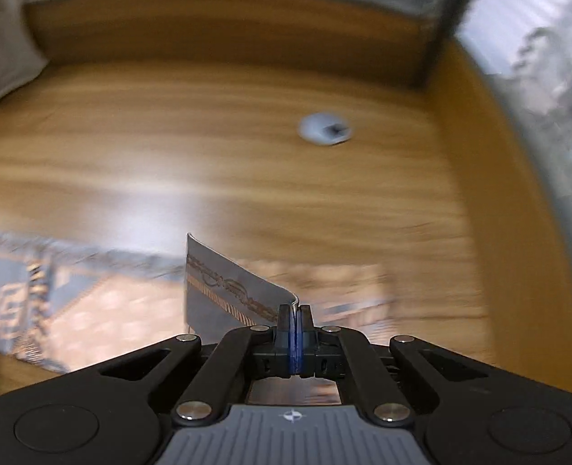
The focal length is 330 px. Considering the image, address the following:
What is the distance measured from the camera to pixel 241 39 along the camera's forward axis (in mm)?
473

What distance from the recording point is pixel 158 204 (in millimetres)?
343

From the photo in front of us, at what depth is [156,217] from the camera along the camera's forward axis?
0.335m

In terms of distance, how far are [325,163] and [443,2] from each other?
32.1 centimetres

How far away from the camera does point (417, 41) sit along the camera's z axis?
1.445 ft

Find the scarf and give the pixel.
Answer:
[231,290]

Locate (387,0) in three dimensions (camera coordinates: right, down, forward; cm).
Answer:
(15.4, -35.5, 40.4)

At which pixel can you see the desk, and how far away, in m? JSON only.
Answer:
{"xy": [213, 163], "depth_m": 0.381}

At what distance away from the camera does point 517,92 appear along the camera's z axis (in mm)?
283

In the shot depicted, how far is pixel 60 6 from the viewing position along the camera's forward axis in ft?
1.245

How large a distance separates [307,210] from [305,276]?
79 mm

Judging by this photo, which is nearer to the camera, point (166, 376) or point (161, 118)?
point (166, 376)

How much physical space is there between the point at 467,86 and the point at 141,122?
452mm

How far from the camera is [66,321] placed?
0.863 feet

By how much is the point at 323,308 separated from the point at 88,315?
0.225 m

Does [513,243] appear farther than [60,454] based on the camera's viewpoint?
Yes

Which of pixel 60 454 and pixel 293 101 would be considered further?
pixel 293 101

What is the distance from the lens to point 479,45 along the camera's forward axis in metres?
0.348

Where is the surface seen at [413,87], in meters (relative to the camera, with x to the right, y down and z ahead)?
(0.225, -0.256, 0.518)
